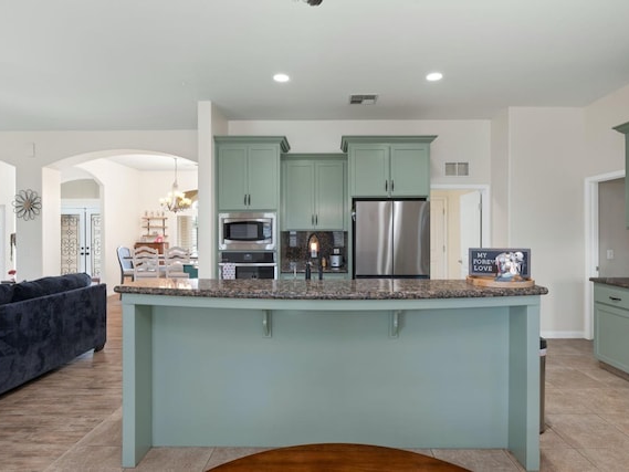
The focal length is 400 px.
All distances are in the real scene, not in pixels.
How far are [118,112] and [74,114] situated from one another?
23.4 inches

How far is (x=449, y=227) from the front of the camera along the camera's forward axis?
6.87 meters

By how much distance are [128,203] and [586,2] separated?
8977 millimetres

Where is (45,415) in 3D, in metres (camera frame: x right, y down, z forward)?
(-1.94, 1.30, 2.91)

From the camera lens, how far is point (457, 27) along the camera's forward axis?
2901 mm

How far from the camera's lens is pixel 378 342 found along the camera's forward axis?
236 cm

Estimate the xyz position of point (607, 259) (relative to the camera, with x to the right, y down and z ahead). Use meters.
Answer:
(3.48, 0.28, 4.60)

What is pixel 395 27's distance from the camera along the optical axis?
2.92 metres

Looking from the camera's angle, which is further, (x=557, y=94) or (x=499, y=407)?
(x=557, y=94)

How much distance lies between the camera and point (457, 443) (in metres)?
2.35

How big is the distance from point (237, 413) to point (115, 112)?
4074 millimetres

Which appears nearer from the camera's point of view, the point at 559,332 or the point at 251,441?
the point at 251,441

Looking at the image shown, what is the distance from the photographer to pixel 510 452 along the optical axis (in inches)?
90.8

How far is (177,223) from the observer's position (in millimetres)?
9733

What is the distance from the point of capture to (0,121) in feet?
17.3

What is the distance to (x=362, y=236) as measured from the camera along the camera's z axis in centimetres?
452

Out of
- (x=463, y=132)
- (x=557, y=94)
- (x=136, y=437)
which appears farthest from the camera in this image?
(x=463, y=132)

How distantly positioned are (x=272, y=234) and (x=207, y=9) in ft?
8.11

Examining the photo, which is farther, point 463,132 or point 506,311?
point 463,132

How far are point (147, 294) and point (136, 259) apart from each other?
4.87 meters

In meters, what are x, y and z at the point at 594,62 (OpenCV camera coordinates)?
(2.49, -1.55, 3.46)

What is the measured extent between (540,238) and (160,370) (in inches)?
172

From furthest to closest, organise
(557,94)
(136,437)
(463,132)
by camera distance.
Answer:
(463,132) → (557,94) → (136,437)
